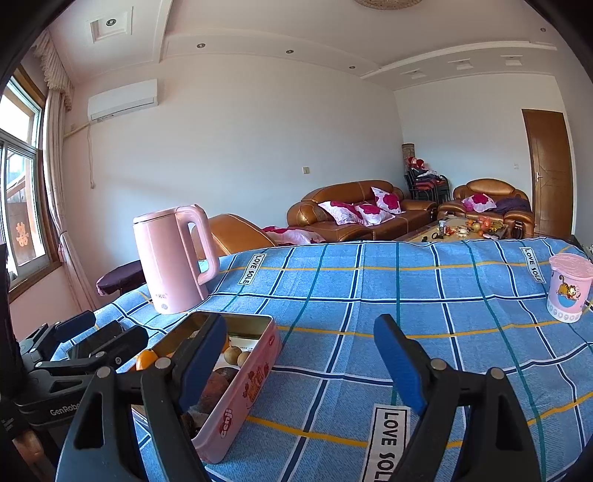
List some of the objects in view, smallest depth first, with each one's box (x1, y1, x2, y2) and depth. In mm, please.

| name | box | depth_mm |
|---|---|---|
| pink rectangular tin box | [152, 311, 281, 463] | 312 |
| pink electric kettle | [133, 205, 220, 314] | 421 |
| brown leather sofa | [191, 214, 275, 259] | 1265 |
| brown leather armchair | [96, 214, 275, 296] | 1265 |
| purple stool | [96, 260, 146, 296] | 1425 |
| pink floral pillow | [263, 226, 326, 245] | 1581 |
| pink floral pillow | [319, 201, 362, 225] | 2343 |
| pink floral pillow | [462, 193, 496, 213] | 2370 |
| pink floral pillow | [355, 203, 395, 227] | 2486 |
| brown leather sofa | [287, 180, 437, 242] | 2515 |
| pink floral pillow | [372, 187, 405, 214] | 2894 |

